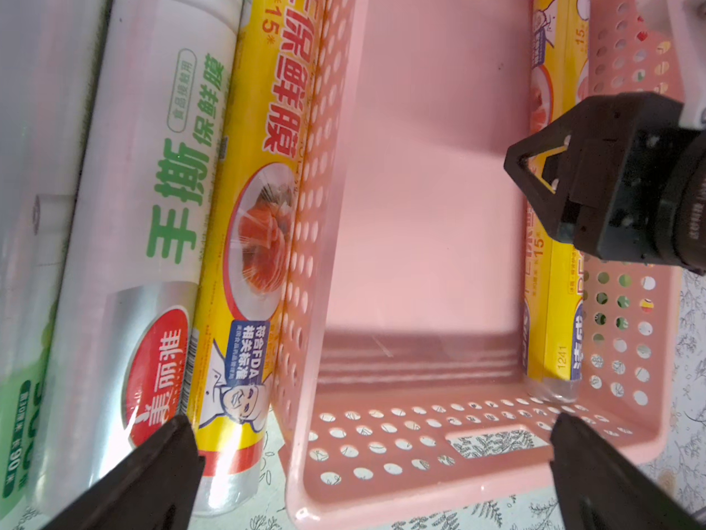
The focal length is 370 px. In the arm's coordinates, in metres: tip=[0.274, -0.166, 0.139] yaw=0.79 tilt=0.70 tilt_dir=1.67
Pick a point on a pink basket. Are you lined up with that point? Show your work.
Pink basket: pixel (402, 395)
Where the gripper would land if it went straight down: (322, 368)
Gap right in the image ≈ 0.079 m
Gap up in the image ≈ -0.050 m
Image right, in the arm's axes = (cos(yaw), sin(yaw)) = (cos(0.79), sin(0.79)) = (0.704, 0.710)
Image up, in the arm's axes = (-sin(yaw), cos(yaw)) = (-0.710, 0.704)
Move = gap right · image right + gap up · image up = 0.079 · (0.704, 0.710) + (-0.050) · (-0.710, 0.704) = (0.091, 0.021) m
Goal = tip + move = (0.274, -0.166) + (0.091, 0.021) = (0.365, -0.145) m
Length of the move = √(0.091² + 0.021²) = 0.093 m
Lined up (within 0.02 m)? 0.093 ≥ 0.02, so no
